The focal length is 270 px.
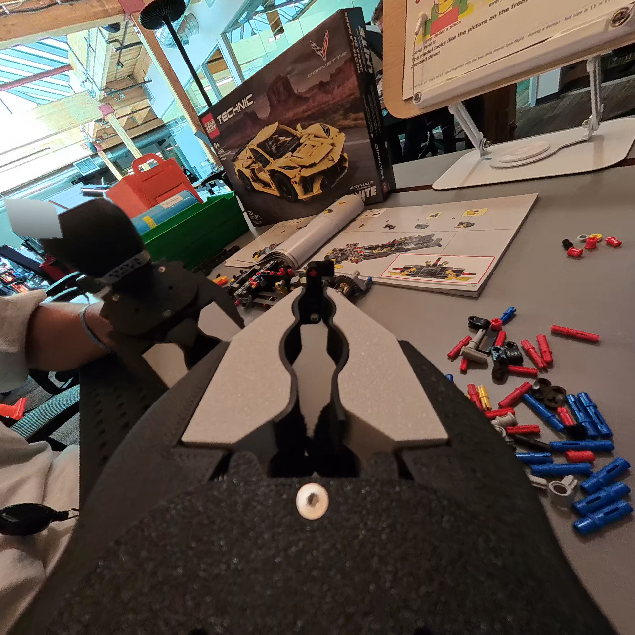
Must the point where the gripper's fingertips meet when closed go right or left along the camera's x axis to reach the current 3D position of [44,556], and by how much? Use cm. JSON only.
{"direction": "left", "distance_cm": 20.6}

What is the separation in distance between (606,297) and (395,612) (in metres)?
0.256

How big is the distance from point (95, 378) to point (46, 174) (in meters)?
7.173

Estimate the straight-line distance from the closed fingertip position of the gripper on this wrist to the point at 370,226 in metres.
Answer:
0.319

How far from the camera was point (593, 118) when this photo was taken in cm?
34.3

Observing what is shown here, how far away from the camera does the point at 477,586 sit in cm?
4.0

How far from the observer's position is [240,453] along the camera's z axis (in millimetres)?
60

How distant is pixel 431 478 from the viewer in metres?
0.057

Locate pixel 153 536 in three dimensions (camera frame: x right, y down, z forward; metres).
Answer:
(-0.028, 0.037, 0.045)

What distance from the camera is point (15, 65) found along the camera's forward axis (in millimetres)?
4091

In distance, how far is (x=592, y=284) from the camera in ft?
0.671

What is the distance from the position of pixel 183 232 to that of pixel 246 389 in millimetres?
659

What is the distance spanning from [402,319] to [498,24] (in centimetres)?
35.0

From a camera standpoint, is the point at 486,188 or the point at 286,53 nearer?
the point at 486,188

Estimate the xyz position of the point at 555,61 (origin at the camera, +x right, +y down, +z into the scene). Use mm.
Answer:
(241, -260, 270)

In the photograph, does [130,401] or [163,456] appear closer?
[163,456]

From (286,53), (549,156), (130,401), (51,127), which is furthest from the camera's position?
(51,127)

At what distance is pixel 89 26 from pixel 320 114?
5810 mm

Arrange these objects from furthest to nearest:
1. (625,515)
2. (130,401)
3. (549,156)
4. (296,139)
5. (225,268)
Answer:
(225,268), (296,139), (549,156), (130,401), (625,515)

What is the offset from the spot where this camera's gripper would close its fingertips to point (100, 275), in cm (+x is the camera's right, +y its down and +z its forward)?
(-15.1, -1.4, 3.4)

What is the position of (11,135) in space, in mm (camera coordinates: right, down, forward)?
(-5112, -3044, 4454)

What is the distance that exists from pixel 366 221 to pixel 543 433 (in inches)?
14.91

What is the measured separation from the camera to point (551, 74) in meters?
2.585

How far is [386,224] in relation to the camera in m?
0.416

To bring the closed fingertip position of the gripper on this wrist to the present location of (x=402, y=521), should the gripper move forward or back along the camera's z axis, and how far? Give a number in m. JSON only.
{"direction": "back", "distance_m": 0.106}

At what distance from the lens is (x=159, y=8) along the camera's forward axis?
2.112m

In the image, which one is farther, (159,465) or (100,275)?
(100,275)
